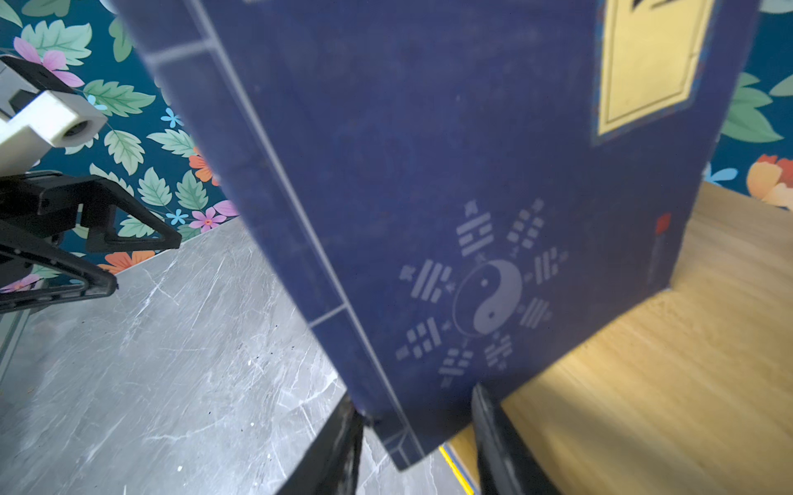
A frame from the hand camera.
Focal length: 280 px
In order to align with the yellow label at (654, 31), should the arm translate left or right? -> Right.
If I want the fingers aimed exactly at the navy book at (458, 157), how do I shift them without going forward (centimeters)? -> Right 1.2 cm, up 7.4 cm.
How far ahead of the fingertips, in the direction they point, is the yellow label at (654, 31) (centimeters)? -> 2.5 cm.
For the hand to aim right at the yellow label at (654, 31), up or down according to its camera? -> Up.
